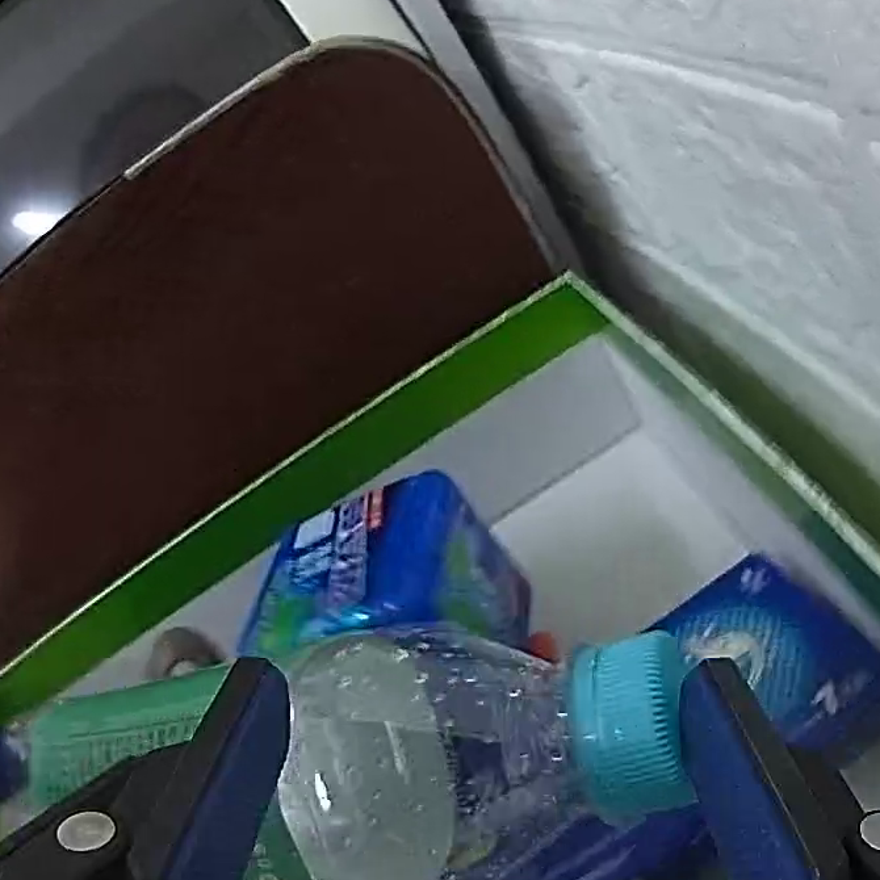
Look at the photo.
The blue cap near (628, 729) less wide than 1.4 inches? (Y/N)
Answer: Y
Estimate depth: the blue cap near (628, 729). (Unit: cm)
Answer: It's 11.0 centimetres away.
